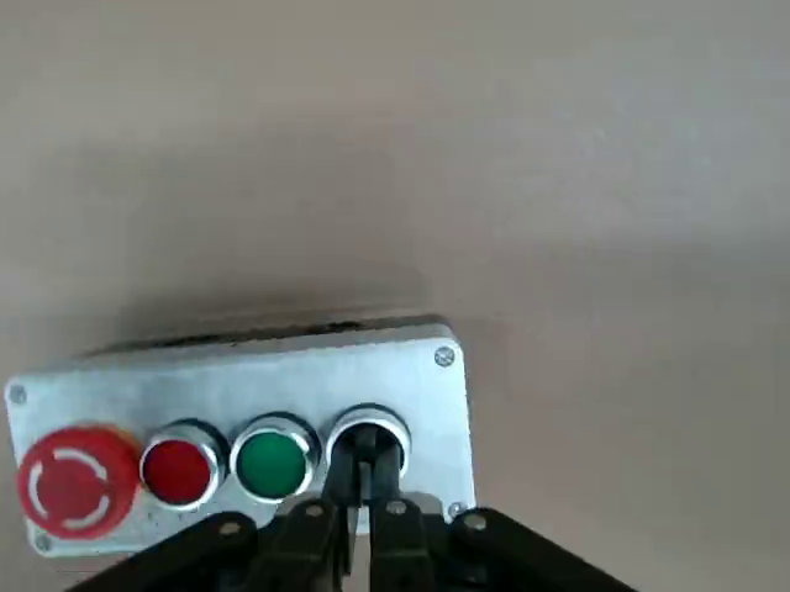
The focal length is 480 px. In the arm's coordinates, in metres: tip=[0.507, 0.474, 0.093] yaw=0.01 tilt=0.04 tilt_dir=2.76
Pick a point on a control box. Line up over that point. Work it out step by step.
Control box: at (298, 381)
Where the gripper would land: (386, 392)
Gap right in the picture ≈ -0.026 m
Gap up in the picture ≈ 0.024 m
Picture right, in the arm's axes = (cos(yaw), sin(yaw)) = (cos(0.01), sin(0.01)) = (1.000, 0.010)
Picture up, in the arm's axes = (-sin(yaw), cos(yaw)) = (-0.010, 1.000)
Move = gap right * picture right + gap up * picture up = -0.026 * (1.000, 0.010) + 0.024 * (-0.010, 1.000) = (-0.026, 0.024) m
Target = tip + move = (0.507, 0.474) + (-0.026, 0.024) = (0.481, 0.498) m
Length of the move = sqrt((-0.026)^2 + 0.024^2) = 0.035 m
Lined up already (within 0.02 m)? 0.035 >= 0.02, so no
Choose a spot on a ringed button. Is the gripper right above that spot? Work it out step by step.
Ringed button: at (398, 423)
Where the gripper would land: (386, 392)
Gap right in the picture ≈ 0.009 m
Gap up in the picture ≈ 0.012 m (measured parallel to the ground, though from here the point appears below the landing spot)
Picture right, in the arm's axes = (cos(yaw), sin(yaw)) = (cos(0.01), sin(0.01)) = (1.000, 0.010)
Picture up, in the arm's axes = (-sin(yaw), cos(yaw)) = (-0.010, 1.000)
Move = gap right * picture right + gap up * picture up = 0.009 * (1.000, 0.010) + 0.012 * (-0.010, 1.000) = (0.009, 0.012) m
Target = tip + move = (0.507, 0.474) + (0.009, 0.012) = (0.516, 0.486) m
Length of the move = sqrt(0.009^2 + 0.012^2) = 0.015 m
Lined up (within 0.02 m)? 0.015 < 0.02, so yes
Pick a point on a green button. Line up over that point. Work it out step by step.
Green button: at (273, 464)
Where the gripper would land: (386, 392)
Gap right in the picture ≈ -0.033 m
Gap up in the picture ≈ -0.002 m
Picture right, in the arm's axes = (cos(yaw), sin(yaw)) = (cos(0.01), sin(0.01)) = (1.000, 0.010)
Picture up, in the arm's axes = (-sin(yaw), cos(yaw)) = (-0.010, 1.000)
Move = gap right * picture right + gap up * picture up = -0.033 * (1.000, 0.010) + (-0.002) * (-0.010, 1.000) = (-0.033, -0.002) m
Target = tip + move = (0.507, 0.474) + (-0.033, -0.002) = (0.474, 0.472) m
Length of the move = sqrt((-0.033)^2 + (-0.002)^2) = 0.033 m
Lined up already (within 0.02 m)? 0.033 >= 0.02, so no
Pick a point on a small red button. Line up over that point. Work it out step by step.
Small red button: at (183, 471)
Where the gripper would land: (386, 392)
Gap right in the picture ≈ -0.064 m
Gap up in the picture ≈ -0.004 m
Picture right, in the arm's axes = (cos(yaw), sin(yaw)) = (cos(0.01), sin(0.01)) = (1.000, 0.010)
Picture up, in the arm's axes = (-sin(yaw), cos(yaw)) = (-0.010, 1.000)
Move = gap right * picture right + gap up * picture up = -0.064 * (1.000, 0.010) + (-0.004) * (-0.010, 1.000) = (-0.064, -0.005) m
Target = tip + move = (0.507, 0.474) + (-0.064, -0.005) = (0.443, 0.469) m
Length of the move = sqrt((-0.064)^2 + (-0.005)^2) = 0.064 m
Lined up already (within 0.02 m)? 0.064 >= 0.02, so no
